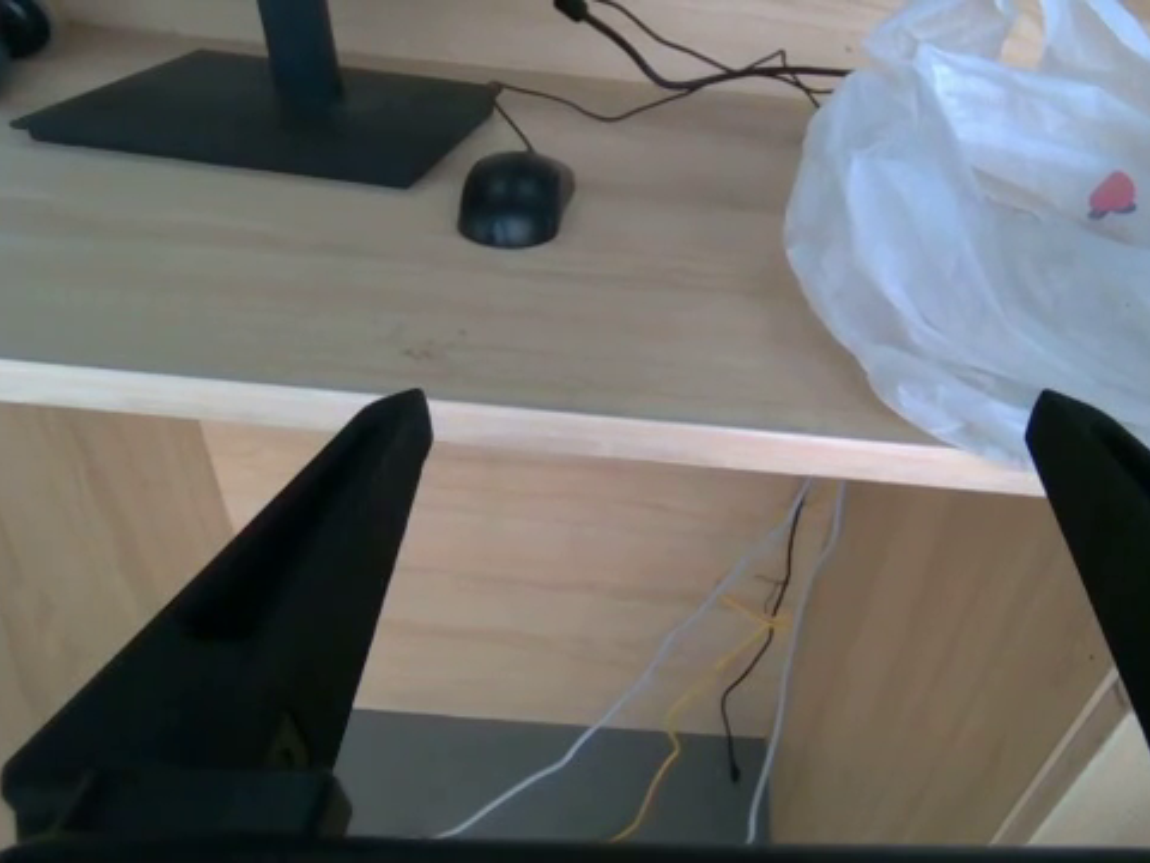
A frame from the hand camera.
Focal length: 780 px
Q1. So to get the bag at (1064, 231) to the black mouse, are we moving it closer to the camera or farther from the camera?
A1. Farther.

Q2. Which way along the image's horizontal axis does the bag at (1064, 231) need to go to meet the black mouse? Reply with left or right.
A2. Left.

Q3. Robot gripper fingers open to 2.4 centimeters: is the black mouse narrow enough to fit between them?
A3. No.

